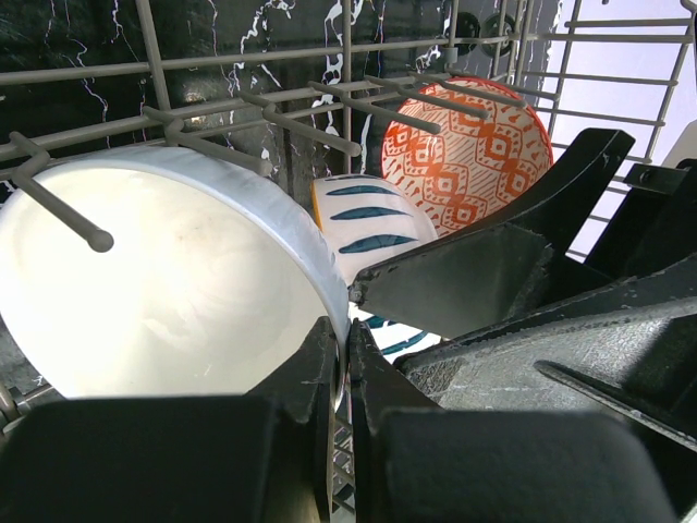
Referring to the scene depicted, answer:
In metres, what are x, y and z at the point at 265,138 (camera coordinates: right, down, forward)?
(-0.051, -0.076, 0.255)

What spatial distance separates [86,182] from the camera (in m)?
0.125

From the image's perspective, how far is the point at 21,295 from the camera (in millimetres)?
140

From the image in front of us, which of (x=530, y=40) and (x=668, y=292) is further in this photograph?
(x=530, y=40)

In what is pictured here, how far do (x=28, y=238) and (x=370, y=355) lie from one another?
0.112 metres

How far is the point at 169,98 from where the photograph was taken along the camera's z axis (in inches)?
8.09

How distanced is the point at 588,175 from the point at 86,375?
0.205m

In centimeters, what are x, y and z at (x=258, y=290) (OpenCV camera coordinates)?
(-3.7, 1.0, 17.0)

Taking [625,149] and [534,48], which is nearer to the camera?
[625,149]

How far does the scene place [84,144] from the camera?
18.5cm

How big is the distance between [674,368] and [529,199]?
7.8cm

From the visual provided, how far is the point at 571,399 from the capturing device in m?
0.113

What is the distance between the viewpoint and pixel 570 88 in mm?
600

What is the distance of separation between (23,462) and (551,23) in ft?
2.021

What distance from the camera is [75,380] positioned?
0.513ft

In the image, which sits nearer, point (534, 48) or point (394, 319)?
point (394, 319)

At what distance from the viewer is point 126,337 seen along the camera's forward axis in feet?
0.551

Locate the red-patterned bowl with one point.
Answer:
(468, 153)
